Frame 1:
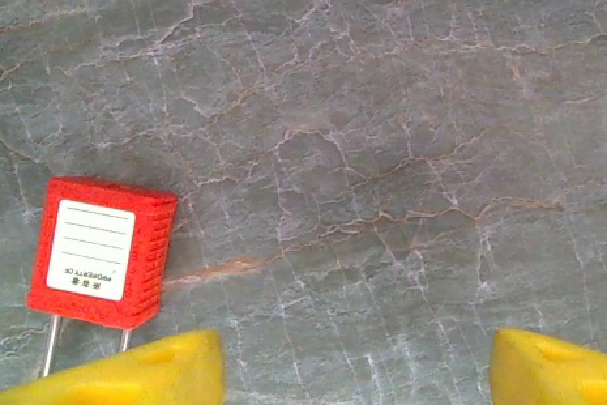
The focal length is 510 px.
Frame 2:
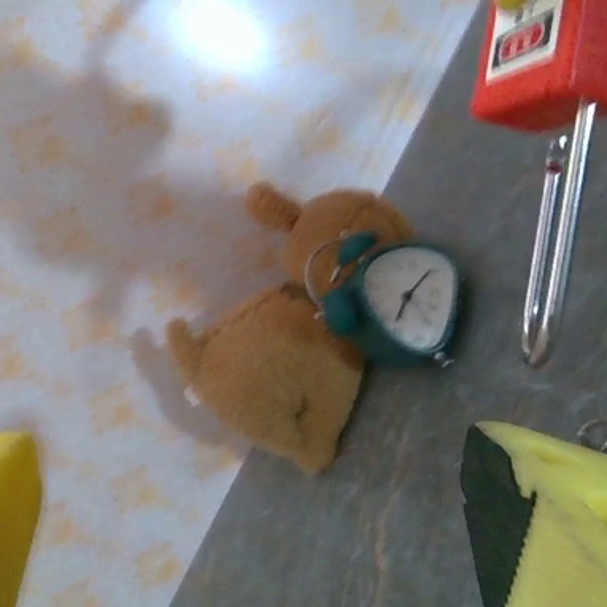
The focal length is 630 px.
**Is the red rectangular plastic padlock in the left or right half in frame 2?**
Right.

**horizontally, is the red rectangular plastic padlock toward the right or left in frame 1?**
Left.

